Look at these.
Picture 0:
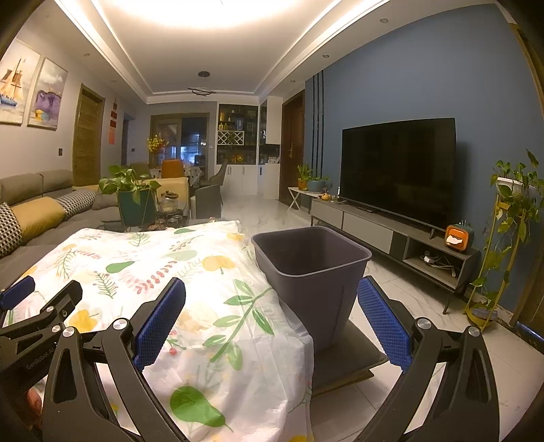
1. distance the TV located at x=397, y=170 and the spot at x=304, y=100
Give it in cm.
257
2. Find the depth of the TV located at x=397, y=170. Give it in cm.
154
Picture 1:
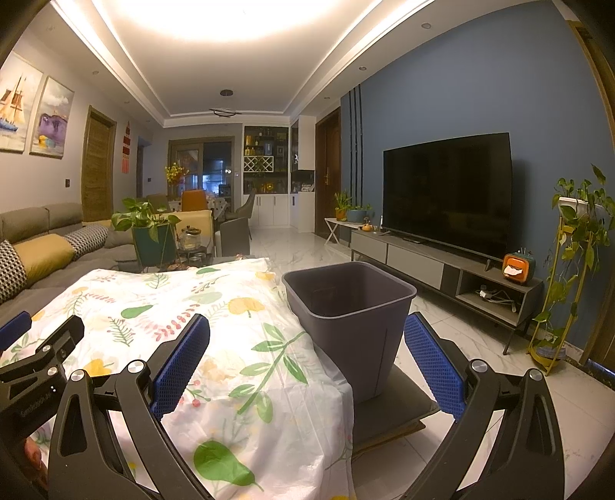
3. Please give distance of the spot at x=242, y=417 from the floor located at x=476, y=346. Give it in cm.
134
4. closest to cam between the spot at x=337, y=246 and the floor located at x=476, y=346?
floor located at x=476, y=346
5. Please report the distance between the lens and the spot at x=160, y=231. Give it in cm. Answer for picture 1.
73
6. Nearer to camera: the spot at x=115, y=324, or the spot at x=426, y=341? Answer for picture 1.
spot at x=426, y=341
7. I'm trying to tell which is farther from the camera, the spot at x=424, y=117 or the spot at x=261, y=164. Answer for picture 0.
spot at x=261, y=164
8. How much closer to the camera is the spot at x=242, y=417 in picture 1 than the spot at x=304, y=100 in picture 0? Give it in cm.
310
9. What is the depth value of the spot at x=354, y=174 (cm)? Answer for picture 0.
212
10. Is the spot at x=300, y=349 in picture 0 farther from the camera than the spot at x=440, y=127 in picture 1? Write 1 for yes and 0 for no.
0
